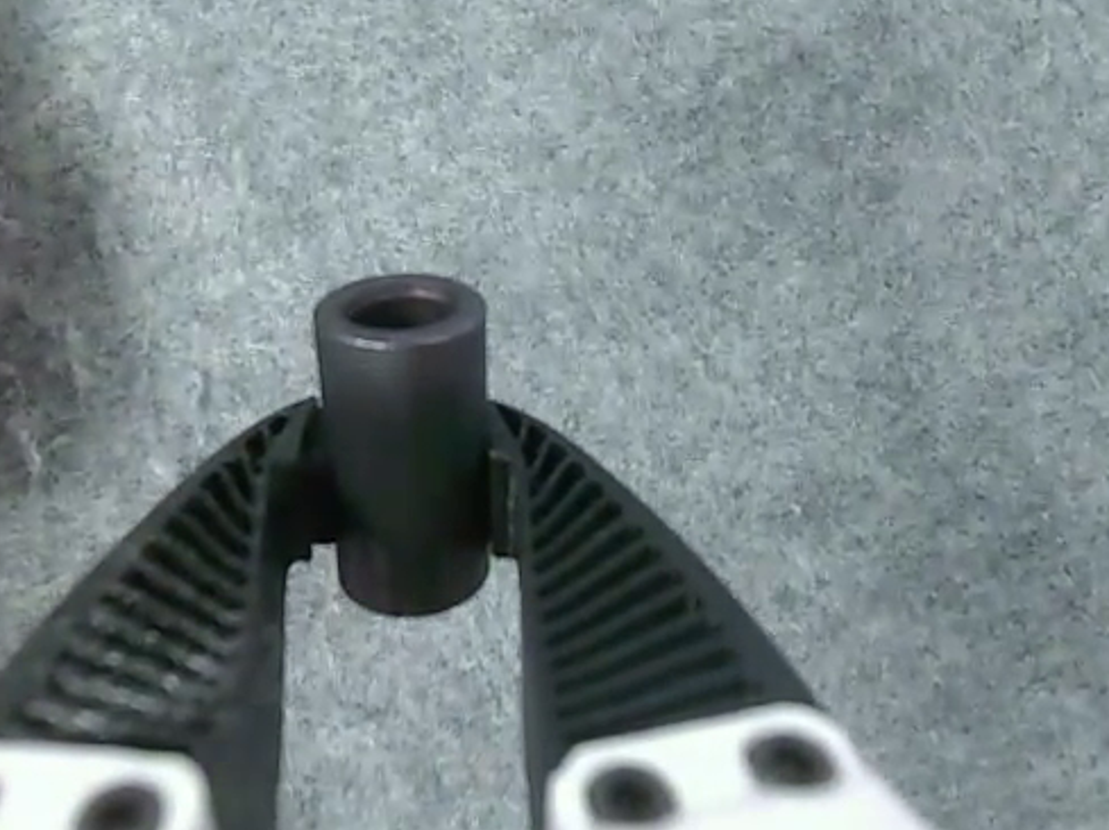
what depth is the black sleeve near x=400, y=379 at
(Unit: millimeters) Number only.
118

what depth is the tabletop near x=849, y=105 at
(Unit: millimeters) Number only.
274

Before I do anything, I need to know how wide the black sleeve near x=400, y=379 is. (Unit: millimeters) Number only.
19

how big is the black sleeve near x=400, y=379 lengthwise
(Unit: millimeters) Number only.
43

dist the tabletop near x=849, y=105 to the black sleeve near x=400, y=379? (Unit: millimeters) Number only.
200

